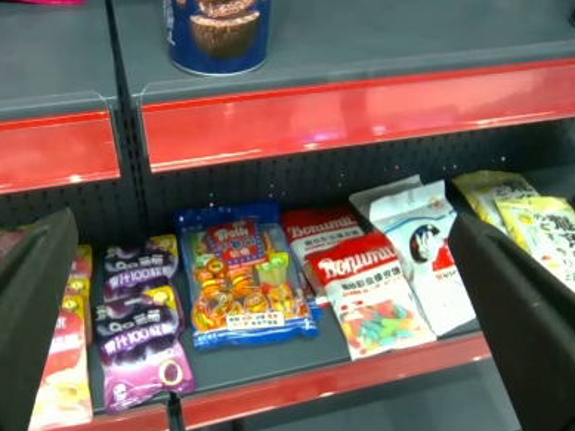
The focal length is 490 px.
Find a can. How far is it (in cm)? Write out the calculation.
Location: (216, 5)
Edge pixels: (166, 25), (268, 25)
Size in pixels = 268 - 166 = 102 px
Physical size: about 6.2 cm
Depth = focal length * physical size / size in pixels = 490 * 6.2 / 102 = 29.8 cm
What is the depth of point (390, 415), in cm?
103.8
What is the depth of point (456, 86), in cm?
31.5
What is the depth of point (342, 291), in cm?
67.7
